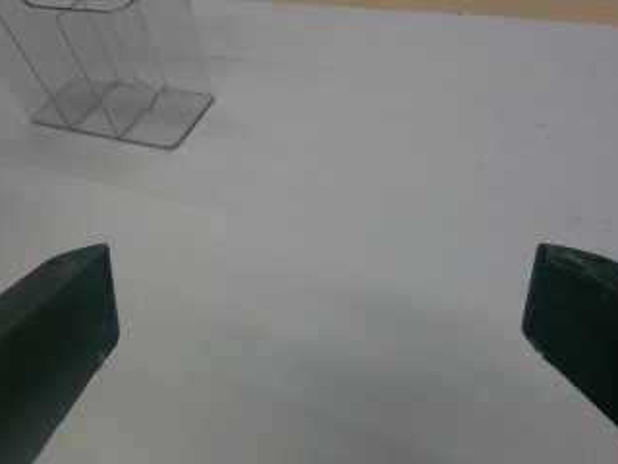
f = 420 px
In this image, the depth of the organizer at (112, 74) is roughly 8.7 in.
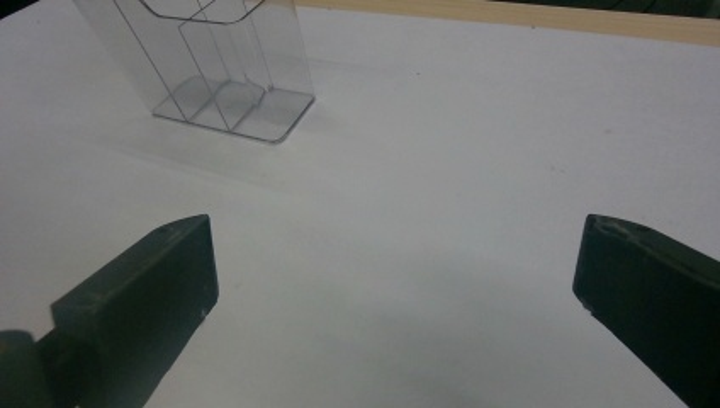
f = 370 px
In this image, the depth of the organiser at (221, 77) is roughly 8.9 in.
